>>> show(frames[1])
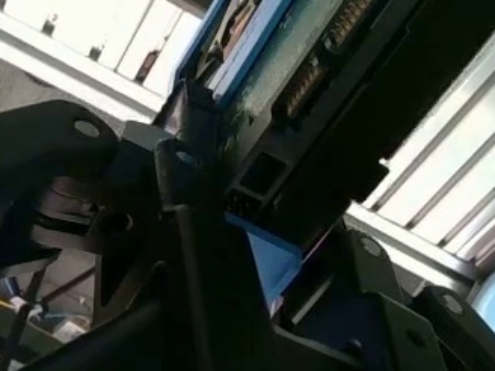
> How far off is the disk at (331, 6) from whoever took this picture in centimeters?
11.1 cm.
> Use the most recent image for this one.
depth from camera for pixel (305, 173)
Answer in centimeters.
11.6 cm.
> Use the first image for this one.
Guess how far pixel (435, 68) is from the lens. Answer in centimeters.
10.6 cm.
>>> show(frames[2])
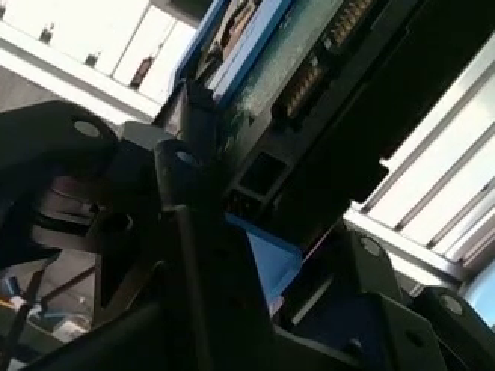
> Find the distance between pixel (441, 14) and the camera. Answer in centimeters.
10.3 cm.
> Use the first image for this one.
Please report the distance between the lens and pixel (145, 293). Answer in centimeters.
9.6 cm.
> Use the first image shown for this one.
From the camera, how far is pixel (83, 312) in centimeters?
171.9 cm.
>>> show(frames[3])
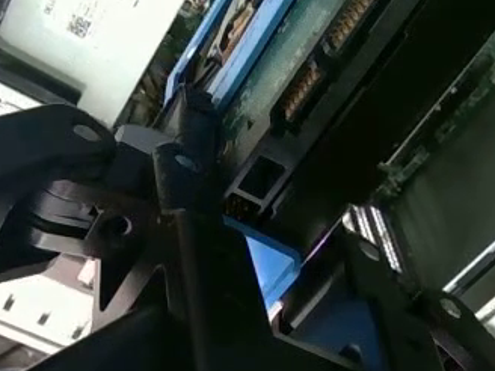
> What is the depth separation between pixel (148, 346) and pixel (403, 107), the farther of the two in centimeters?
4.0 cm.
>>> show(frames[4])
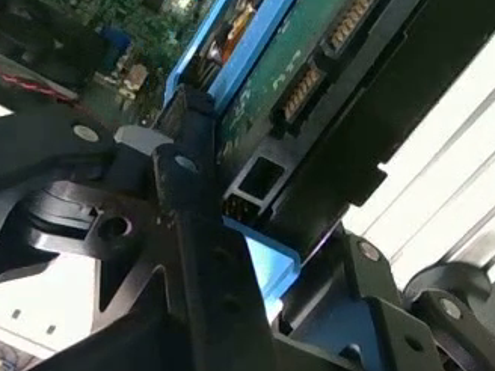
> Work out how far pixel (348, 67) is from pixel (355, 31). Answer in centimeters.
0.6 cm.
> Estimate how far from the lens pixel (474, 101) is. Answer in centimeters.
49.1 cm.
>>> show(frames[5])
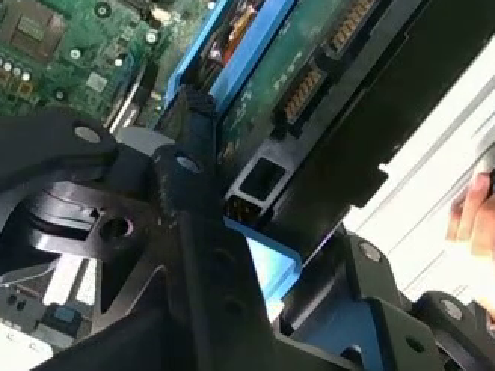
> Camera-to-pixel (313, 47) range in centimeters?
11.1 cm.
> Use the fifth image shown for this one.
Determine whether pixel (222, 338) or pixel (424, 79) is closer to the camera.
Pixel (222, 338).
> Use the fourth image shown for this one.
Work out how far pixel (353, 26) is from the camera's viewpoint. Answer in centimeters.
10.8 cm.
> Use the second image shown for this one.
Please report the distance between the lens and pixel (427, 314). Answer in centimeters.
12.1 cm.
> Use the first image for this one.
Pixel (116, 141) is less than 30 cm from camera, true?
Yes.
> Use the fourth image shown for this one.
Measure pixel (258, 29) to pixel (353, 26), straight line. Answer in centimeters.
3.9 cm.
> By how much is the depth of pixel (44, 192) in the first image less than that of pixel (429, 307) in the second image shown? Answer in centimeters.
2.4 cm.
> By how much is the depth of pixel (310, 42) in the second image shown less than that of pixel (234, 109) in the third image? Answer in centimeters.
2.8 cm.
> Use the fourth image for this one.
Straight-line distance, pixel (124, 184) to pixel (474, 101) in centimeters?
43.4 cm.
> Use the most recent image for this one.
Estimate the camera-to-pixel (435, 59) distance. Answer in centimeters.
10.5 cm.
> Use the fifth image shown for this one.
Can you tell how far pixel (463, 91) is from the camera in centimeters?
46.5 cm.
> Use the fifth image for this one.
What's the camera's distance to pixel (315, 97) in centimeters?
11.1 cm.
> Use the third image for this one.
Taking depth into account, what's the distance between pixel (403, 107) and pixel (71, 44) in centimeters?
23.2 cm.
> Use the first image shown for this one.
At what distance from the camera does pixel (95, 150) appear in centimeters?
10.4 cm.
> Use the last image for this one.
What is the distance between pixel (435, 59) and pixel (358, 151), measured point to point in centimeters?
2.1 cm.
